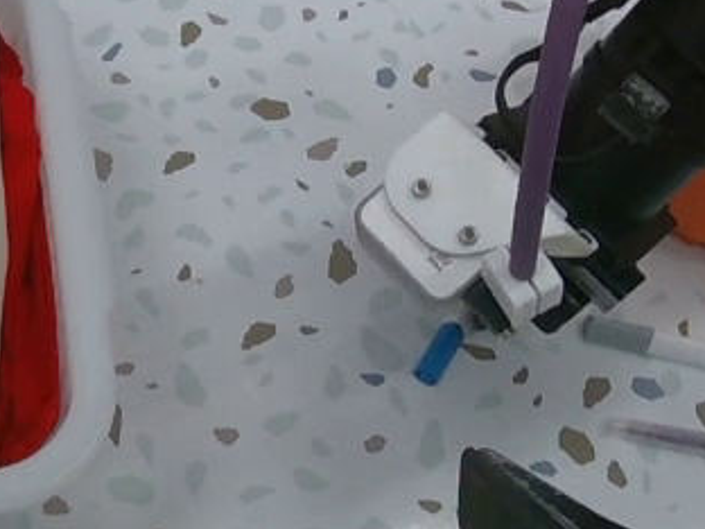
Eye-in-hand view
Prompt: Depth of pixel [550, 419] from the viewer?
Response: 41.3cm

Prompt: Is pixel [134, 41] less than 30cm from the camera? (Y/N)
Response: N

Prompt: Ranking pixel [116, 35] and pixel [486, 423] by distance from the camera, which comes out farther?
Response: Pixel [116, 35]

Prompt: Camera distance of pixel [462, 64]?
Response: 52.6cm

